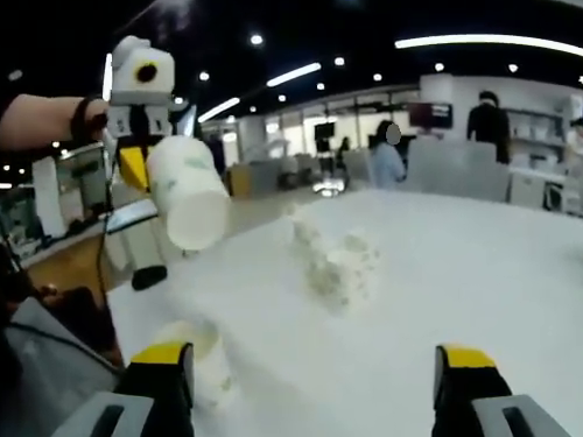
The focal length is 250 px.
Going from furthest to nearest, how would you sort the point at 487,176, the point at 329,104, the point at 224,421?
the point at 329,104, the point at 487,176, the point at 224,421

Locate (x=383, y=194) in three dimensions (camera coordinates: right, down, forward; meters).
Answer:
(0.420, -0.118, 1.089)

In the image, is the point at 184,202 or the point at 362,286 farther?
the point at 362,286

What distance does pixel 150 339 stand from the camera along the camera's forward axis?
0.308 meters

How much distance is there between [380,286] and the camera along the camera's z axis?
385 millimetres

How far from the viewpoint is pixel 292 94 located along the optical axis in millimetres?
5086

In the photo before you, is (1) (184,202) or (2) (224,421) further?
(2) (224,421)

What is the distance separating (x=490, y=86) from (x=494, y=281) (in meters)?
4.843

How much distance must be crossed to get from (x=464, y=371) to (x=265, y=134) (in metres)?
5.575

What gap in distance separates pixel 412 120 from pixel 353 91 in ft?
9.090

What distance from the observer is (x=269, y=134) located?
17.307 feet

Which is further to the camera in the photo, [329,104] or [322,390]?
[329,104]

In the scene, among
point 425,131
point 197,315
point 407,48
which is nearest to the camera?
point 197,315

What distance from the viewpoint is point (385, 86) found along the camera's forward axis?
14.810 ft

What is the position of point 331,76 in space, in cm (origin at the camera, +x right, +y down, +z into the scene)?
(80.3, -310.4, 469.7)

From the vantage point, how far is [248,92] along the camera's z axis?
487.8 centimetres

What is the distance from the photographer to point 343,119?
5009 millimetres

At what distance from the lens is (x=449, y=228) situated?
57.9 cm

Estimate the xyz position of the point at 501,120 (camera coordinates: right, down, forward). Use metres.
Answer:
(1.871, -0.959, 1.515)

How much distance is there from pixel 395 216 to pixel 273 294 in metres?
0.512

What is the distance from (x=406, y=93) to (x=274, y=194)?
355.1 centimetres

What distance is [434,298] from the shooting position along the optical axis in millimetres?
321

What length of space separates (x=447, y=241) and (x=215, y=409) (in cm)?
56.8
